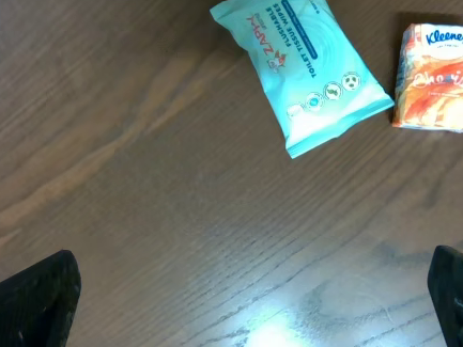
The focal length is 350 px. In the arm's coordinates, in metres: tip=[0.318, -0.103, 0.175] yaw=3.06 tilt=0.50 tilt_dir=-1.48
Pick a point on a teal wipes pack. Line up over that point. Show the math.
Teal wipes pack: pixel (323, 91)
Spot straight below the gripper: (271, 211)
Offset right in the image ≈ 0.039 m
Offset up in the image ≈ 0.090 m
Image right, in the arm's axes = (cos(yaw), sin(yaw)) = (cos(3.06), sin(3.06)) = (-0.997, 0.082)
Image up, in the arm's axes = (-sin(yaw), cos(yaw)) = (-0.082, -0.997)
Move = offset right × image right + offset up × image up = 0.039 × (-0.997, 0.082) + 0.090 × (-0.082, -0.997) = (-0.046, -0.087) m
Target = tip + move = (0.318, -0.103) + (-0.046, -0.087) = (0.272, -0.190) m
Length of the move = √((-0.046)² + (-0.087)²) = 0.098 m
Lined up already (within 0.02 m)? 0.098 ≥ 0.02, so no
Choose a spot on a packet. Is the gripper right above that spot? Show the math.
Packet: pixel (445, 49)
Spot straight below the gripper: (271, 211)
Offset right in the image ≈ 0.122 m
Offset up in the image ≈ 0.116 m
Image right, in the arm's axes = (cos(yaw), sin(yaw)) = (cos(3.06), sin(3.06)) = (-0.997, 0.082)
Image up, in the arm's axes = (-sin(yaw), cos(yaw)) = (-0.082, -0.997)
Move = offset right × image right + offset up × image up = 0.122 × (-0.997, 0.082) + 0.116 × (-0.082, -0.997) = (-0.131, -0.106) m
Target = tip + move = (0.318, -0.103) + (-0.131, -0.106) = (0.187, -0.209) m
Length of the move = √((-0.131)² + (-0.106)²) = 0.169 m
Lined up (within 0.02 m)? 0.169 ≥ 0.02, so no
